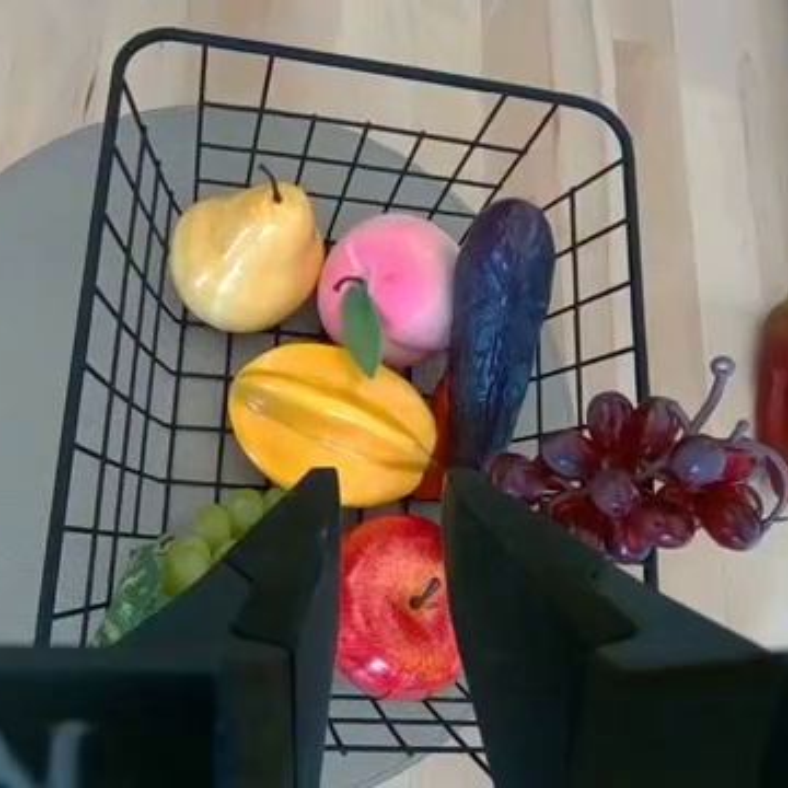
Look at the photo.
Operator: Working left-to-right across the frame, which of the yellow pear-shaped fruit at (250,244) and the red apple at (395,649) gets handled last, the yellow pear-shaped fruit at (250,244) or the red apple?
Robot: The red apple
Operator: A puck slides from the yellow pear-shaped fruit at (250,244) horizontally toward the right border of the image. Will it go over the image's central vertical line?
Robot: Yes
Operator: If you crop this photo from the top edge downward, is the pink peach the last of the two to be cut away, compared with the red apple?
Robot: No
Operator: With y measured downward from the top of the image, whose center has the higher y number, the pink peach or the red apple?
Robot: The red apple
